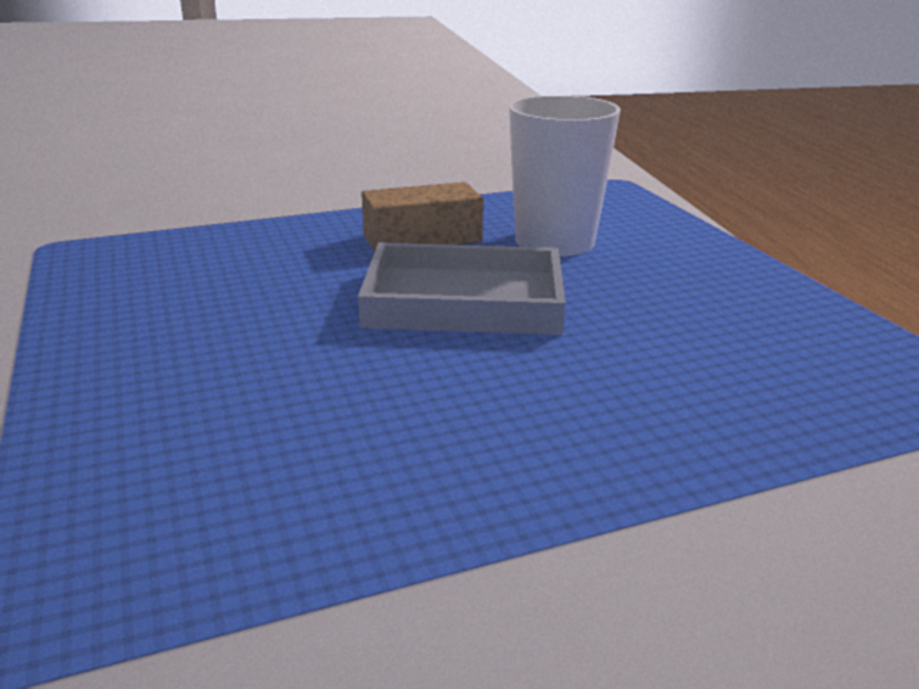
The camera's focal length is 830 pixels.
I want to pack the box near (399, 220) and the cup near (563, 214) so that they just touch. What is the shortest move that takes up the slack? Roughly 18 millimetres
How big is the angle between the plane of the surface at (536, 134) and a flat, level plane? Roughly 85°
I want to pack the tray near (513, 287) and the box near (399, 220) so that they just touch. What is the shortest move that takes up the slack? Roughly 26 millimetres
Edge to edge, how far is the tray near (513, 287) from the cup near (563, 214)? Roughly 29 millimetres
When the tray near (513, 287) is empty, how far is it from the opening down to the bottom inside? Roughly 13 millimetres
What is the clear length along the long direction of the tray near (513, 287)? Roughly 93 millimetres
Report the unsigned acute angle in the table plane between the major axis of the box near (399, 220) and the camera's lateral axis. Roughly 18°
